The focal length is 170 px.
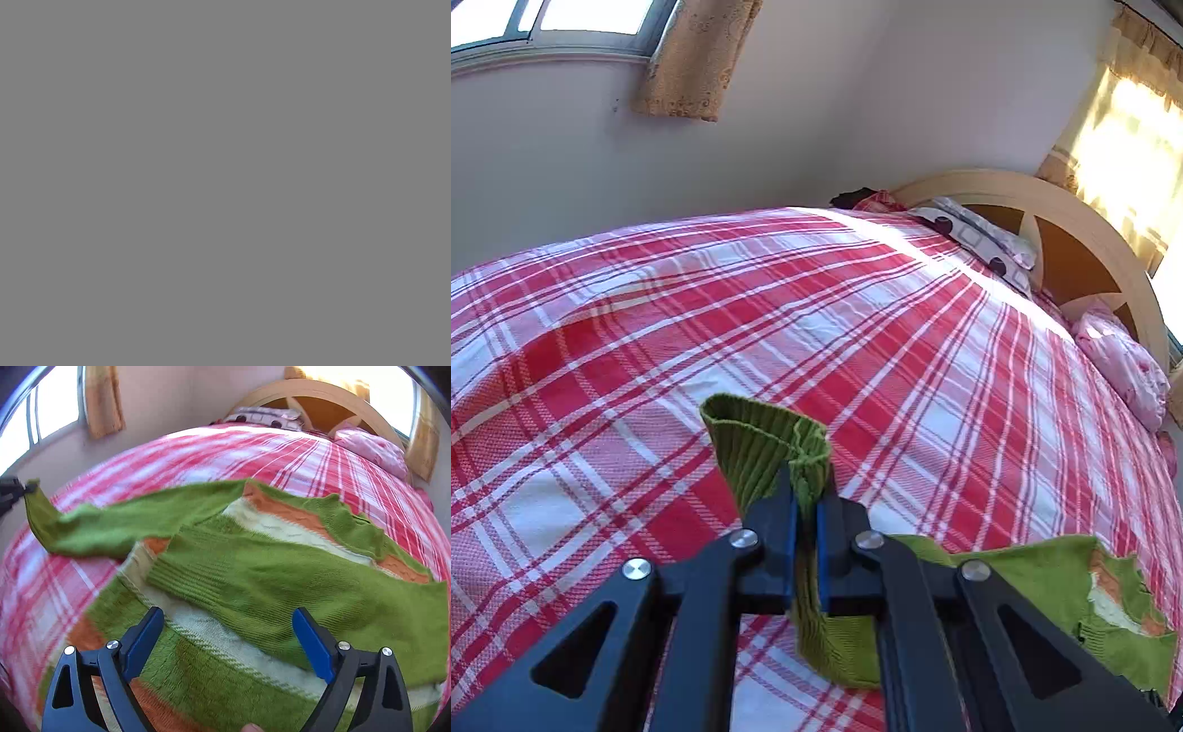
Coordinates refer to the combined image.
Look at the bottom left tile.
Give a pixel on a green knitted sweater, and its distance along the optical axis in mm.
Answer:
(253, 579), 129 mm

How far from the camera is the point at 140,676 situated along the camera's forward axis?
88mm

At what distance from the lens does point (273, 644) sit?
0.101 m

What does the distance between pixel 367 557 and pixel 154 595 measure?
22.3 cm

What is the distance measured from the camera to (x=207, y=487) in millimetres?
237

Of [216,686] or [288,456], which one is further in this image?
[288,456]

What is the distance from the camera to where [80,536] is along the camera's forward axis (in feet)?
0.592

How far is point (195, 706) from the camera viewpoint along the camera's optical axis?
76 mm

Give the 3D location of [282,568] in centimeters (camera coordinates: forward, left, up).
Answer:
(12.9, -4.3, -0.7)

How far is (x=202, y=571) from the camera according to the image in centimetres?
14.1

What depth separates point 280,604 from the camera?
4.68 inches

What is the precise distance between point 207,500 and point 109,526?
0.140 meters

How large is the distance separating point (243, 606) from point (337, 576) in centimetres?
8.1

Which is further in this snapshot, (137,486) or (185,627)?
(137,486)

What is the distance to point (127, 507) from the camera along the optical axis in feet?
0.720

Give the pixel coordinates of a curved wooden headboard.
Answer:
(323, 394)

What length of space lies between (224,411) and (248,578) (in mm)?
1942

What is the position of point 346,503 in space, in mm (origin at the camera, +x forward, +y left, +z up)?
(237, -206, 97)
